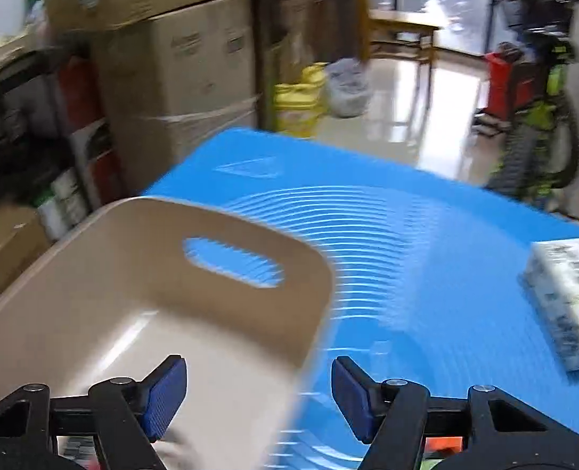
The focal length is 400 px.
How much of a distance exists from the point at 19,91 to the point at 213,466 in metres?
1.152

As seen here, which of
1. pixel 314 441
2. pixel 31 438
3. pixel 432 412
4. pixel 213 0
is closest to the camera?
pixel 31 438

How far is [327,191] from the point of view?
0.510m

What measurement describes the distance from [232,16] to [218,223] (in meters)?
0.925

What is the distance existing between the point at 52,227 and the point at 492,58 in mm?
2106

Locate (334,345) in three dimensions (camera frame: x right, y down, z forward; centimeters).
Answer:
(4.0, 9.6, 33.7)

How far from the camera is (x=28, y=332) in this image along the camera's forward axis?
244 mm

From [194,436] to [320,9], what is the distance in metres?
1.861

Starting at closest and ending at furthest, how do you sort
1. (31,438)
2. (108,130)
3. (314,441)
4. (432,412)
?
(31,438) < (432,412) < (314,441) < (108,130)

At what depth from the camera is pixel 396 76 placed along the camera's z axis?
2260mm

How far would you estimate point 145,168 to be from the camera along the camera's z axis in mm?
1086

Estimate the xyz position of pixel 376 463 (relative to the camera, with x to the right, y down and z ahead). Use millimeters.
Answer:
(16, 39, 60)

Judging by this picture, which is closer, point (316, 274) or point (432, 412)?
point (432, 412)

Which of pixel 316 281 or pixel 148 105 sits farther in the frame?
pixel 148 105

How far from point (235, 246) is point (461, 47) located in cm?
310.7

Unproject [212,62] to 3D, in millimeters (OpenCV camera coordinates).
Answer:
(-199, -467, 984)

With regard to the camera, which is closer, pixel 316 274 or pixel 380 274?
pixel 316 274

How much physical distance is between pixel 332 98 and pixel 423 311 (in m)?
1.470

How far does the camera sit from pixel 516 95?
1372 millimetres

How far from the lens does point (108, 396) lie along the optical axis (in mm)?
81

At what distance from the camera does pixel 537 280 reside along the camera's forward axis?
0.361 m

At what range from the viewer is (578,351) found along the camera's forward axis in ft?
0.937

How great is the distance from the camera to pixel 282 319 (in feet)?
1.016
